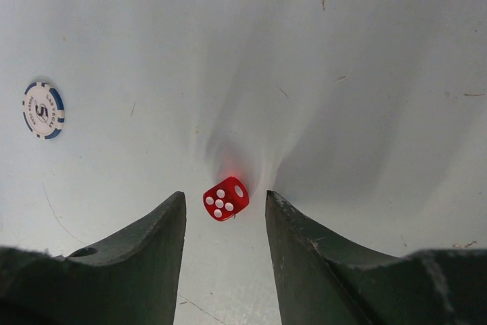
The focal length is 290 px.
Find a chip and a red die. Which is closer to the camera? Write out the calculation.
Chip: pixel (44, 110), depth: about 20.2 cm
Red die: pixel (226, 198), depth: about 15.5 cm
Compare the depths: 15.5 < 20.2
Closer to the camera: red die
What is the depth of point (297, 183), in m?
0.144
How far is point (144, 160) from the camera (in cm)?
17.9
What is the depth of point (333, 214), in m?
0.140
